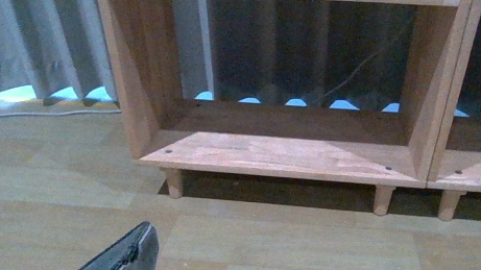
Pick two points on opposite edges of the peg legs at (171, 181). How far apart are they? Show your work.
Actual size ≈ 6.7 cm
Opposite edges: (171, 168), (173, 198)
Size in pixels = √((173 - 171)² + (198 - 168)²) = 30 px
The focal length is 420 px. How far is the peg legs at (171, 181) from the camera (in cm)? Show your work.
Distance = focal length × actual size / size in pixels = 420 × 6.7 / 30 = 93.8 cm
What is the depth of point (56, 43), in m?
1.06
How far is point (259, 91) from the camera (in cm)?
108.1
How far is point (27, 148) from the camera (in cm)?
101.7
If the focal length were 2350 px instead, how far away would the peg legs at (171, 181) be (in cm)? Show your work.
Distance = focal length × actual size / size in pixels = 2350 × 6.7 / 30 = 524.8 cm
